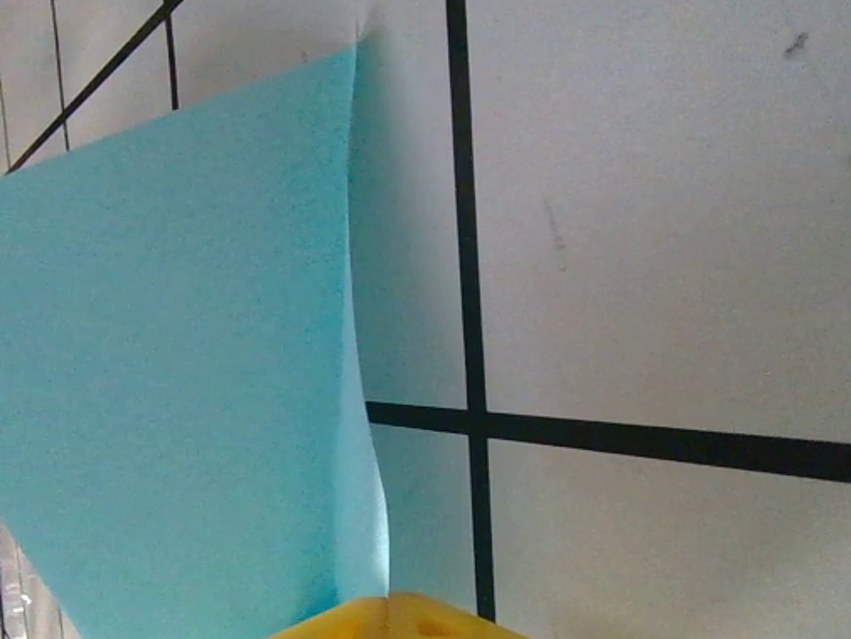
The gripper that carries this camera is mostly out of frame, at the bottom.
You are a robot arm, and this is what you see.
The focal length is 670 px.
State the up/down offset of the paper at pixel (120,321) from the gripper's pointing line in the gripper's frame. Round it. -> Up: 3cm.
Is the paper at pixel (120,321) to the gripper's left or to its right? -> Left.
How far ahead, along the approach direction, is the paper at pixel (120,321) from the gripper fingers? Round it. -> 3cm.
